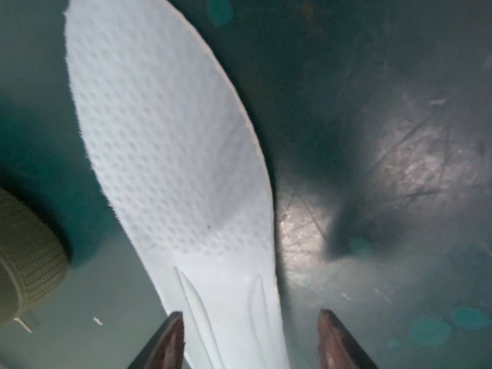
**Question:** Up or down in my own frame, to aim at the insole @ (172, 144)? Tell me briefly.
**Answer:** In the gripper's camera frame, the direction toward the insole @ (172, 144) is up.

**Question:** Is the insole @ (172, 144) leftwards compared to the claw? Write 1 for yes and 0 for no.
**Answer:** 1

**Question:** would 10 cm of forward travel leave the gripper short of the insole @ (172, 144)
Write 1 for yes and 0 for no.
**Answer:** 0

